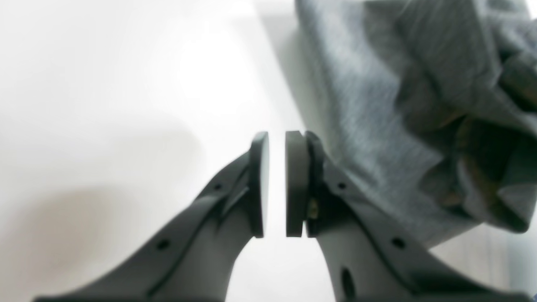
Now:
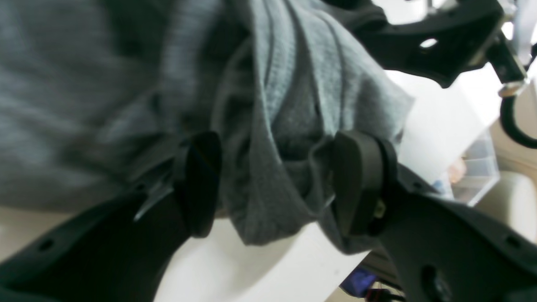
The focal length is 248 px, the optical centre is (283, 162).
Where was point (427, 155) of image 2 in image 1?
[533, 253]
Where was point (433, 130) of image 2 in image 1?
out of view
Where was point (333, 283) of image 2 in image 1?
out of view
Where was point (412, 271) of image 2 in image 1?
on the gripper
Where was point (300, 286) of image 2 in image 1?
out of view
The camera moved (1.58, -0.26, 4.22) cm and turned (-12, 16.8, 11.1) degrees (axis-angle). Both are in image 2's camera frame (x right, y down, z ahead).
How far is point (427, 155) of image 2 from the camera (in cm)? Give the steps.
In image 1: (533, 253)
Lens distortion: small
Without the rotation = (533, 253) rotated by (12, -16.8, -11.1) degrees = (418, 154)
Parallax in x = 418 - 427 = -9 px, too small to triangulate
Depth ≈ 27.9 cm
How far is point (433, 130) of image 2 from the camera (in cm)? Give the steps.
In image 1: out of view, so can't triangulate
Depth ≈ 28.6 cm
